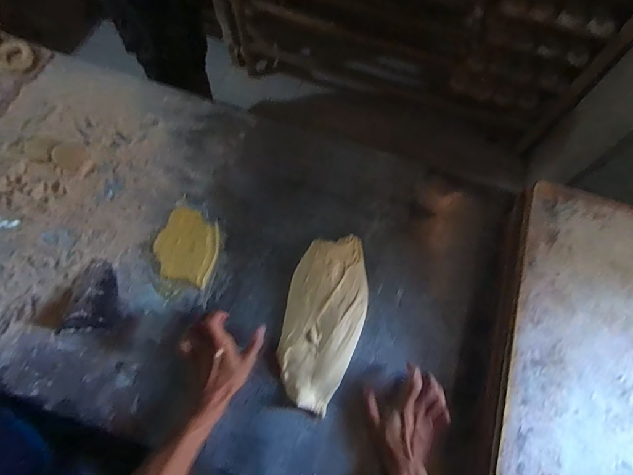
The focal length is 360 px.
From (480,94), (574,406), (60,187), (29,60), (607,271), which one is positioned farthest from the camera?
(480,94)

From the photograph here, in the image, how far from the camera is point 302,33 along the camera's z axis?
1.814m

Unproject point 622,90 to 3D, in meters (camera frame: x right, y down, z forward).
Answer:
(1.071, -0.513, 1.209)

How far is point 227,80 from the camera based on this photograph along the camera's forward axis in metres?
1.927

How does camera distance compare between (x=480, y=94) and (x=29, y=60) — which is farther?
(x=480, y=94)

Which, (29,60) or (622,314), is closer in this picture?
(622,314)

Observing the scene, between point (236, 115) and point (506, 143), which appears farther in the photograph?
point (506, 143)

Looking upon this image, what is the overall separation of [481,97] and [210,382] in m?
1.668

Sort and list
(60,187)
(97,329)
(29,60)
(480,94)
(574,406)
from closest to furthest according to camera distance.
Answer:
(574,406) < (97,329) < (60,187) < (29,60) < (480,94)

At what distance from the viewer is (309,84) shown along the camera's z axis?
79.60 inches

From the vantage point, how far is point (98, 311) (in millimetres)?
642

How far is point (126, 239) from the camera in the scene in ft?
2.266

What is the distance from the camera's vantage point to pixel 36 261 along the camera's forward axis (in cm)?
68.1

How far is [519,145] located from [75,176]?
1696mm

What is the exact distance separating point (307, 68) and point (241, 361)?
5.803 ft

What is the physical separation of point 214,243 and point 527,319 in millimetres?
543

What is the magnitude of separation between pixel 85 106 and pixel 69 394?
56.9 cm

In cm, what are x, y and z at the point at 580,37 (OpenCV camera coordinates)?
(94.8, -71.8, 125.1)

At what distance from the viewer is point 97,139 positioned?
29.89 inches

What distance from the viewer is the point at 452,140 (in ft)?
5.936

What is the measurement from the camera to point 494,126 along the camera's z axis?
5.481ft

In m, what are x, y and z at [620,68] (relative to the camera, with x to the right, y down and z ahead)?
(1.081, -0.599, 1.231)

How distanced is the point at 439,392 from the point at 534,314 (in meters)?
0.195
